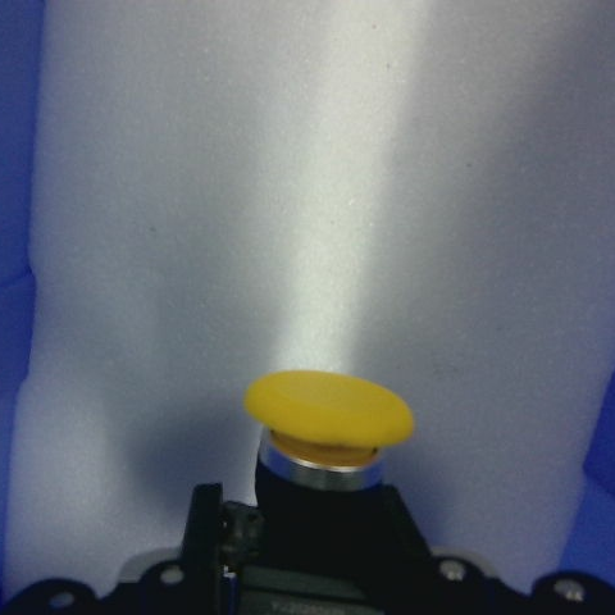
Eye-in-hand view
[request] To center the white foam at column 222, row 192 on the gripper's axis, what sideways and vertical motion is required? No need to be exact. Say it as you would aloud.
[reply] Left: two centimetres and up: nine centimetres.
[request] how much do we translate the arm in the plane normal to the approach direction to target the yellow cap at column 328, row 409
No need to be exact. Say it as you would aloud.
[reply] Right: one centimetre and up: three centimetres.
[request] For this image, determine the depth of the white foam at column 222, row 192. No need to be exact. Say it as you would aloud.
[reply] Seventeen centimetres.
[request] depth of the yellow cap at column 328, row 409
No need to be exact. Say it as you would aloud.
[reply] Fifteen centimetres.
